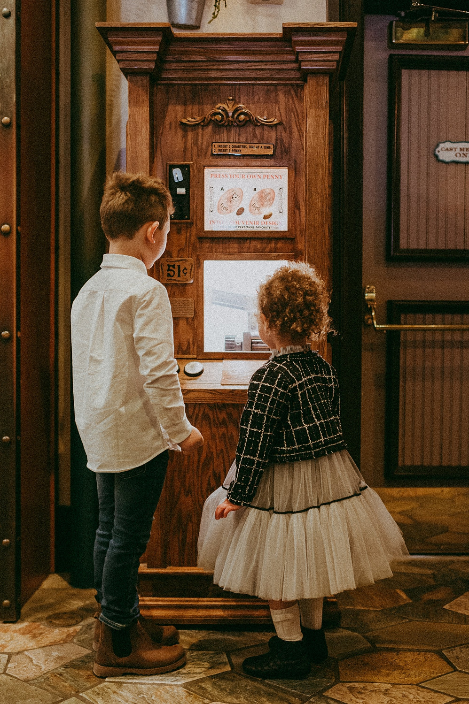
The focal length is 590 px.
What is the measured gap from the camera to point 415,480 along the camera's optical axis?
3.34m

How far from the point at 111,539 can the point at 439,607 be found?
4.93ft

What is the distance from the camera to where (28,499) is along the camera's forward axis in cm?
263

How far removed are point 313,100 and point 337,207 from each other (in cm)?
78

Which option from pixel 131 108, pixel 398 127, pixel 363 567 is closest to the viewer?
pixel 363 567

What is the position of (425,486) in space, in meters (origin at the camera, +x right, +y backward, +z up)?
(1.08, -3.35, -0.76)

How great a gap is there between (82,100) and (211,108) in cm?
73

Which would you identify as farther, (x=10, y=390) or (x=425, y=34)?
(x=425, y=34)

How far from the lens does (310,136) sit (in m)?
2.40

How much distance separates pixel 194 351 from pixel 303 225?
695 millimetres

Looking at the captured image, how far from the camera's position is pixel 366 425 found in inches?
131

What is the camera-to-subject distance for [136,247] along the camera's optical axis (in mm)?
2010

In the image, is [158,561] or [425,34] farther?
[425,34]

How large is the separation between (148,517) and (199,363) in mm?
689

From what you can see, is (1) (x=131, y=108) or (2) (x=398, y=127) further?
(2) (x=398, y=127)

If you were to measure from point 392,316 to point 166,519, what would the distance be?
5.51 ft

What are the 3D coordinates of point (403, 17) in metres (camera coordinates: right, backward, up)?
(0.91, -3.20, 1.80)

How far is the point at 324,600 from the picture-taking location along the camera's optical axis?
7.91 ft

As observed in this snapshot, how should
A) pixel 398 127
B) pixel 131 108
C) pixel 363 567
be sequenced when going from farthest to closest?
1. pixel 398 127
2. pixel 131 108
3. pixel 363 567

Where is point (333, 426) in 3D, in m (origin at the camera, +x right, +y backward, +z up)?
(0.33, -1.99, -0.25)

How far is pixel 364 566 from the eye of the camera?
6.17 ft

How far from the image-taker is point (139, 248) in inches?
79.3

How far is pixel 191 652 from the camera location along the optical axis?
2209mm
